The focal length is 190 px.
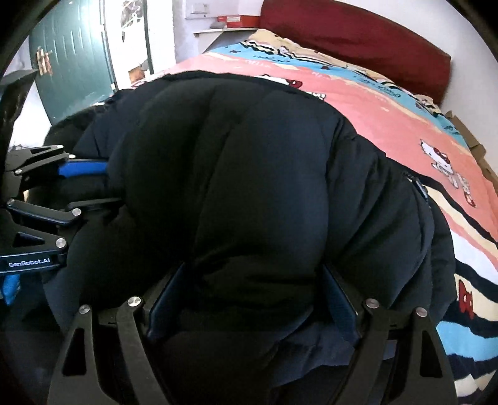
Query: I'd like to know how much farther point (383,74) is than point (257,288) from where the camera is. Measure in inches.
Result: 29 in
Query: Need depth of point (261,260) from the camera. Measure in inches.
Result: 3 in
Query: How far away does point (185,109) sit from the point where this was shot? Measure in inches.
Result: 4 in
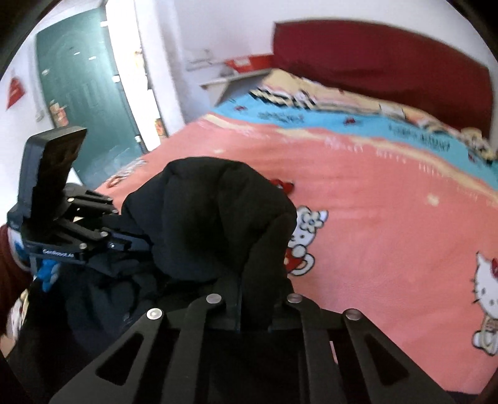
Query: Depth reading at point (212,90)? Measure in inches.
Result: 40 in
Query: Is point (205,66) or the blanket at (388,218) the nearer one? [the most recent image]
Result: the blanket at (388,218)
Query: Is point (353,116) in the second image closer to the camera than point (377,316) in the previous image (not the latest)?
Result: nope
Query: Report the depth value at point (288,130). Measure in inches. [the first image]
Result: 4 in
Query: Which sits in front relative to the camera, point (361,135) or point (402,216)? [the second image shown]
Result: point (402,216)
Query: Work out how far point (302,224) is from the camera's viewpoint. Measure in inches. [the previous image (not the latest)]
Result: 4 in
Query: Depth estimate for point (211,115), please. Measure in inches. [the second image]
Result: 30 in
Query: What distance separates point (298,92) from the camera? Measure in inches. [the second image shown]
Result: 34 in
